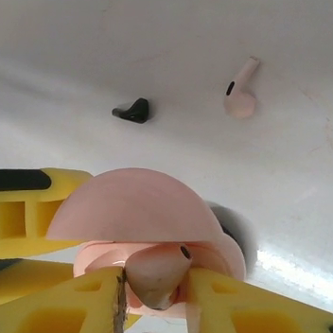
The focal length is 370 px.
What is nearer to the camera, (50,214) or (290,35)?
(50,214)

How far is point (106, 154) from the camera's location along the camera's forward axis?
27.0 centimetres

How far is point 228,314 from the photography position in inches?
2.73

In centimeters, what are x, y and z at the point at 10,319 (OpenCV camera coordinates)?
(-2.8, 2.7, 6.5)

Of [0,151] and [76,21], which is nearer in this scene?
[76,21]

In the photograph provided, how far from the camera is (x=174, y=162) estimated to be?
0.237 m

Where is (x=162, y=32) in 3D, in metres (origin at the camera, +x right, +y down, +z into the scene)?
(-0.003, -0.084, 0.229)

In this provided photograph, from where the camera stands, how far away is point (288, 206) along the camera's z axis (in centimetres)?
20.0

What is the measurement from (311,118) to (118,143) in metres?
0.130

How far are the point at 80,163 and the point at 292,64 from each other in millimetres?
171

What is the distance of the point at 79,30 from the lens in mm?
270

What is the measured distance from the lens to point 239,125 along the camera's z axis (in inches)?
8.23

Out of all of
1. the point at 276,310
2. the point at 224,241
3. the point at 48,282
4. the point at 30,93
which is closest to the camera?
the point at 276,310

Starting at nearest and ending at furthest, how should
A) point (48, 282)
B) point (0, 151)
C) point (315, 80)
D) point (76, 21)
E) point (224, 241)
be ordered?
point (224, 241) → point (48, 282) → point (315, 80) → point (76, 21) → point (0, 151)

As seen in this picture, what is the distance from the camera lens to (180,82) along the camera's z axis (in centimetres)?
22.7

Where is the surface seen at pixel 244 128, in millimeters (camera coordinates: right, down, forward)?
(43, -21, 208)

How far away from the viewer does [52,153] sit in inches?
12.01

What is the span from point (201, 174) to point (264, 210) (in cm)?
4.2

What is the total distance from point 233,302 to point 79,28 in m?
0.248

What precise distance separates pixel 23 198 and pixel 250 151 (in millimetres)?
135

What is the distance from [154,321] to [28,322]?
212mm

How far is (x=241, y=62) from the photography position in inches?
8.01

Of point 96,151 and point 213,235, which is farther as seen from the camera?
point 96,151
